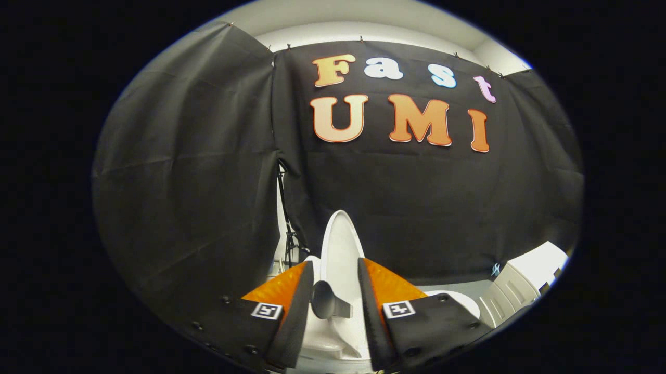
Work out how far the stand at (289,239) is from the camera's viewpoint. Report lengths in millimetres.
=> 1238 mm.
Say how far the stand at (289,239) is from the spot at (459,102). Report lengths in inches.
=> 66.8 in.
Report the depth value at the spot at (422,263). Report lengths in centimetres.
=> 109.9 cm.
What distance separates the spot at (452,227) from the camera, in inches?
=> 38.2 in.
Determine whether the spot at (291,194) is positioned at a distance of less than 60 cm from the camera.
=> No.
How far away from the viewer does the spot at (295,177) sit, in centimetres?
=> 111.7 cm.
